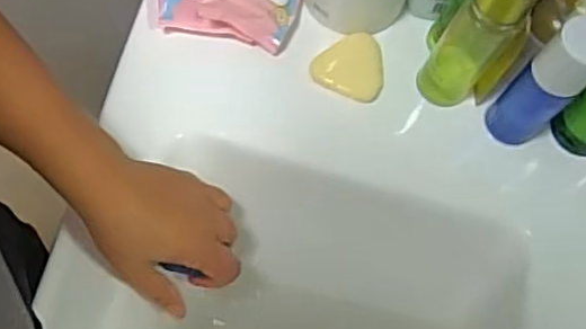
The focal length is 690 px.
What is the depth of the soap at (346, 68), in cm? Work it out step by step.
Opposite edges: (309, 68), (383, 68)
True size ≈ 6.3 cm
Size in the image = 383 - 309 = 74 px
Distance from the camera = focal length * true size / size in the image = 690 * 6.3 / 74 = 58.7 cm
